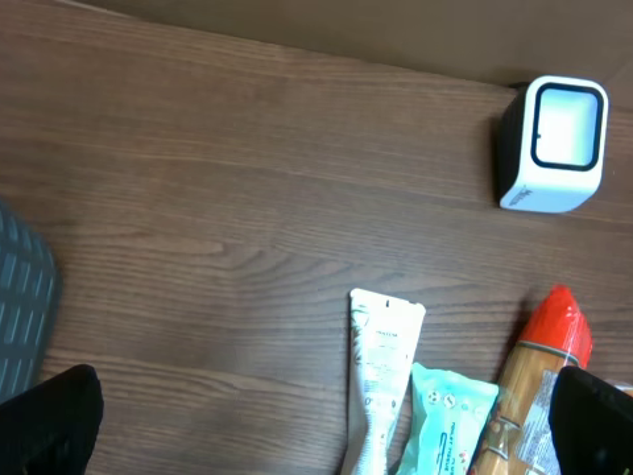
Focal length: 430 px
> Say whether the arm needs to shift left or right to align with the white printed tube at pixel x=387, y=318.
Right.
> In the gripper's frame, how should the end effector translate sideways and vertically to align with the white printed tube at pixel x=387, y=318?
2.6 in right, 7.0 in down.
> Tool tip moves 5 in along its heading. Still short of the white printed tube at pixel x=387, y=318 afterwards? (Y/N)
Y
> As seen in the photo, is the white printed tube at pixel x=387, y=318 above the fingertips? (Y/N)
Y.
